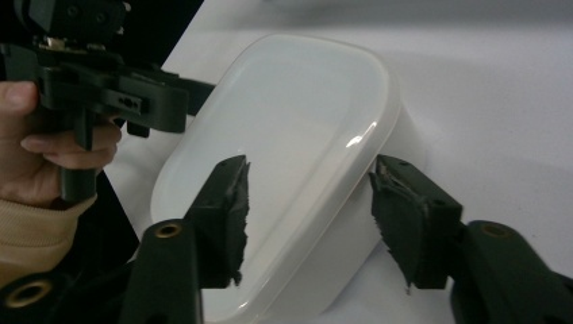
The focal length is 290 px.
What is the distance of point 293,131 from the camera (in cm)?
12.1

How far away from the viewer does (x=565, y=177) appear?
111 millimetres

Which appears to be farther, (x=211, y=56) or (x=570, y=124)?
(x=211, y=56)

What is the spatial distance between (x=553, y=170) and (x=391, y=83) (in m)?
0.076

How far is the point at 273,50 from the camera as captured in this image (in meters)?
0.153

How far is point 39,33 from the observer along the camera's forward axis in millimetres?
185

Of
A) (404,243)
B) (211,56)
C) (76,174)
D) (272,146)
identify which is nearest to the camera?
(404,243)

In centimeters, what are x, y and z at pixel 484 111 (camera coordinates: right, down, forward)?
(9.5, -2.4, 13.9)

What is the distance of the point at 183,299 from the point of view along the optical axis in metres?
0.050

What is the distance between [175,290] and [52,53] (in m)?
0.188

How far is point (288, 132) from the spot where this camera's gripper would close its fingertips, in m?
0.023

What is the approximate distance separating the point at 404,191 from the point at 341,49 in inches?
2.77

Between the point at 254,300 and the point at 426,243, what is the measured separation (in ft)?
0.200

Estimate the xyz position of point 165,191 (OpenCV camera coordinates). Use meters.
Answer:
(-0.068, 0.017, 0.165)

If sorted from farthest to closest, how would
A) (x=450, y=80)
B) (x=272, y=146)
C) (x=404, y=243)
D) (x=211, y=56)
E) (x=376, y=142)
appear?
(x=211, y=56), (x=450, y=80), (x=272, y=146), (x=376, y=142), (x=404, y=243)

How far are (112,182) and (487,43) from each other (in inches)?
16.25

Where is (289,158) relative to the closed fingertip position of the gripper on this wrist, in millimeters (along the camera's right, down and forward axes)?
(-7, -8, 4)

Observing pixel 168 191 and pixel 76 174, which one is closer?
pixel 168 191

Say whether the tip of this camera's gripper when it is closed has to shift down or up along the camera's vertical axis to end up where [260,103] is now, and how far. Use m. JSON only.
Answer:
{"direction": "up", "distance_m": 0.035}

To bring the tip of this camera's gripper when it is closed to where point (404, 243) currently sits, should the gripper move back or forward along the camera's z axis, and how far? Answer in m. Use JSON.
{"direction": "back", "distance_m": 0.036}

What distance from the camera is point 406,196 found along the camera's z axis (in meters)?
0.075

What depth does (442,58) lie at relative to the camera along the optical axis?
0.537ft

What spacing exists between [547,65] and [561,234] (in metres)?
0.075

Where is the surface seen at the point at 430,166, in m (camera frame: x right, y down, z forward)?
(0.071, 0.002, 0.145)

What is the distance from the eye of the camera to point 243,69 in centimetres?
16.4

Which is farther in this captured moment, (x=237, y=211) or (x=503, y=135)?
(x=503, y=135)

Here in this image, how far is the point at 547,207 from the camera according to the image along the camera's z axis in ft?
0.364
